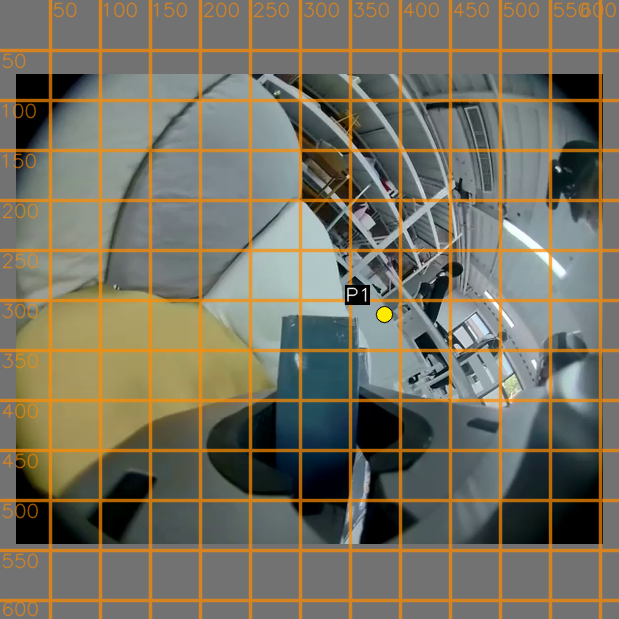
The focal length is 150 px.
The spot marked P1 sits 0.59 m from the camera.
